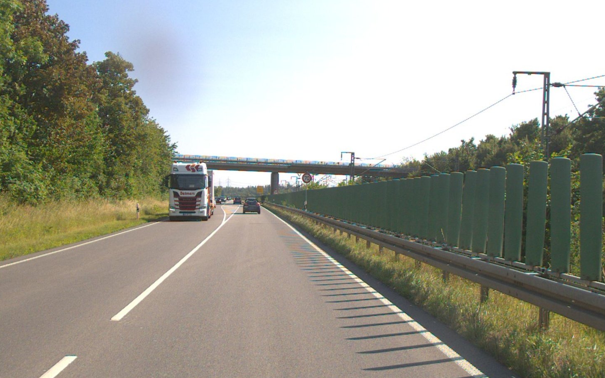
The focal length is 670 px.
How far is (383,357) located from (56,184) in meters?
31.8

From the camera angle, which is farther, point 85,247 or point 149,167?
point 149,167

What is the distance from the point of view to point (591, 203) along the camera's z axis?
677 cm

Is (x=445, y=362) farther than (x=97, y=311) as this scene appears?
No

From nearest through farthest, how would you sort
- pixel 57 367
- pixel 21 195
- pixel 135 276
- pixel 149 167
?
pixel 57 367 < pixel 135 276 < pixel 21 195 < pixel 149 167

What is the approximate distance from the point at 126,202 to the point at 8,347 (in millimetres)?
43985

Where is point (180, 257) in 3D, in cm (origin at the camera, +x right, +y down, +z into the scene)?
(-313, 167, 1704)

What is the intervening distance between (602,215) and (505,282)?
5.51 feet

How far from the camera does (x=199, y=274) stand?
13484 mm

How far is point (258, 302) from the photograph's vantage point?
9.89 m

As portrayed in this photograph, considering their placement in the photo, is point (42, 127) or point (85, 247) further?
point (42, 127)

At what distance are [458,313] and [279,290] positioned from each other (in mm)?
3392

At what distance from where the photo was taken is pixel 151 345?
688 cm

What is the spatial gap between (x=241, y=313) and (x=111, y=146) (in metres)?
40.9

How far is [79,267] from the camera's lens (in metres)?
14.5

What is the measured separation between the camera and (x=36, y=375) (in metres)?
5.62

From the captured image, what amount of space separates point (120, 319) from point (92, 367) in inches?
96.4

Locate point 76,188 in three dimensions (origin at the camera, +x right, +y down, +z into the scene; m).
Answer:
(-13.40, -0.02, 39.25)

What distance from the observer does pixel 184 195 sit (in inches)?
1718

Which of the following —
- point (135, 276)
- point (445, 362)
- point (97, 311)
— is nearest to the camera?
point (445, 362)

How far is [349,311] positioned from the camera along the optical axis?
360 inches

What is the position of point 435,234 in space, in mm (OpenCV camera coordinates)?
(2496, 817, 12695)

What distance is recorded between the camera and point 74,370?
5828mm
